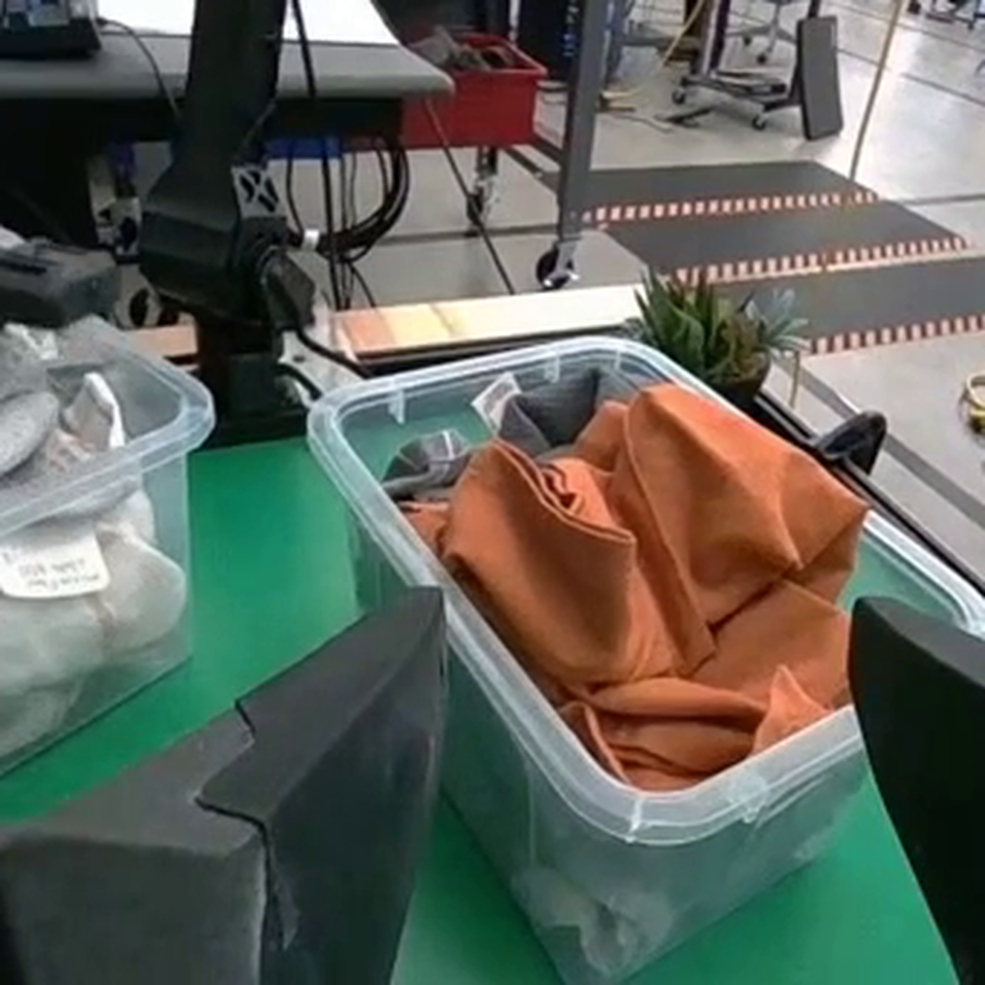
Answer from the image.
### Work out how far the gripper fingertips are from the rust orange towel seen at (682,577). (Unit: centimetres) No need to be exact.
around 28 centimetres

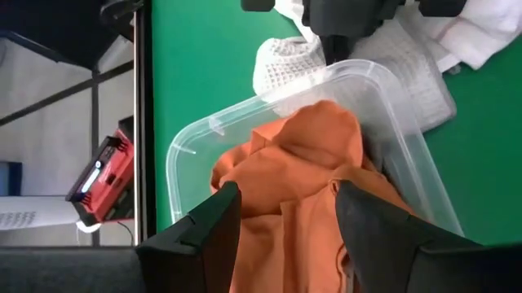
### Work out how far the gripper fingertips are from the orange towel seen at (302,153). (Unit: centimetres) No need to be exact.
around 11 centimetres

